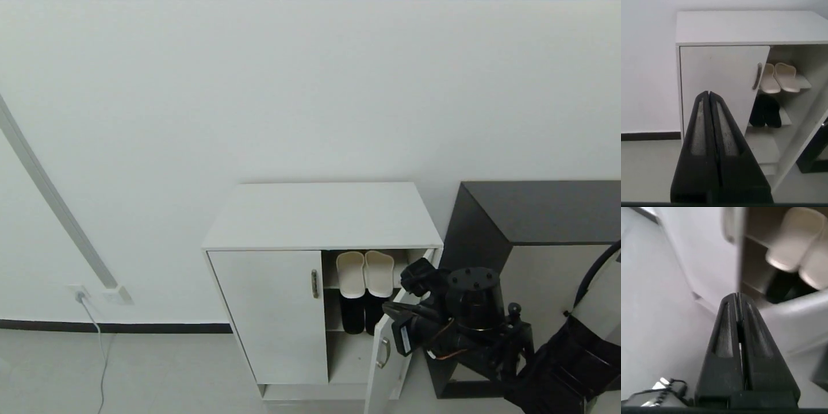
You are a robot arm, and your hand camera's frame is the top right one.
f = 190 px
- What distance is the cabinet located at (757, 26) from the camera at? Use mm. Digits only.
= 559
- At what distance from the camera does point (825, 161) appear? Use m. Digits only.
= 1.007
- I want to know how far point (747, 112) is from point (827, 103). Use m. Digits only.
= 0.254
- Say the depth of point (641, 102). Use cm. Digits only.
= 85.8
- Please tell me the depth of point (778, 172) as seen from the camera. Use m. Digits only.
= 0.967
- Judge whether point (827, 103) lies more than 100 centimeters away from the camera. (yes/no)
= No.
